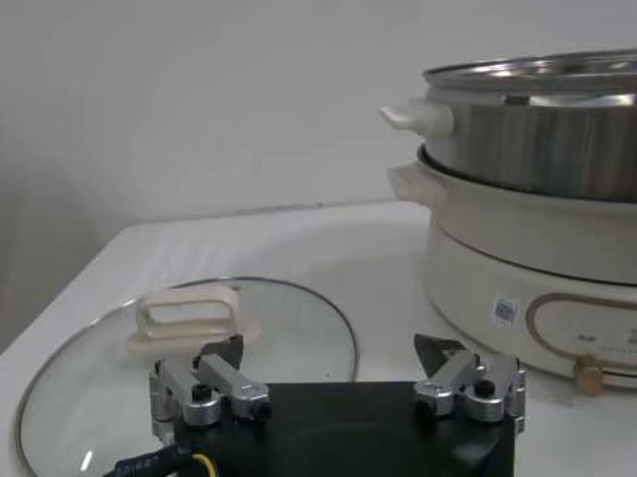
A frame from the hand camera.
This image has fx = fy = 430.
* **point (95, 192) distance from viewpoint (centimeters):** 70.7
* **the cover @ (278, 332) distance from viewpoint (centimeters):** 40.9
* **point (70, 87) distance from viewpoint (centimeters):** 64.2
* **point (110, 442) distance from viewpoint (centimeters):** 30.3
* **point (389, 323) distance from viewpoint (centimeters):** 41.3
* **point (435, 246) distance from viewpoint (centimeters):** 38.7
